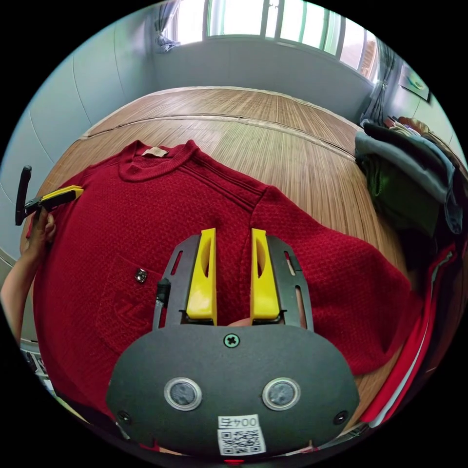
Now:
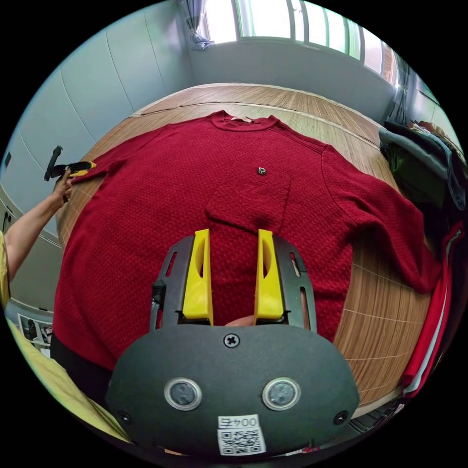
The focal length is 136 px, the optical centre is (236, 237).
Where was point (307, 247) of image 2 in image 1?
hidden
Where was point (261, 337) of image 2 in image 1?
on the gripper
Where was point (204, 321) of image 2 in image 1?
on the gripper
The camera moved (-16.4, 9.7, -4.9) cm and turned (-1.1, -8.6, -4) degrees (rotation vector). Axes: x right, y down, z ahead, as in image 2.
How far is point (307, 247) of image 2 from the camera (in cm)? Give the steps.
Same point in image 1: hidden, so can't triangulate
Depth: about 17.4 cm
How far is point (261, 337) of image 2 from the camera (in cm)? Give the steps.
Same point in image 1: it moves with the camera, so can't triangulate
Depth: about 4.5 cm
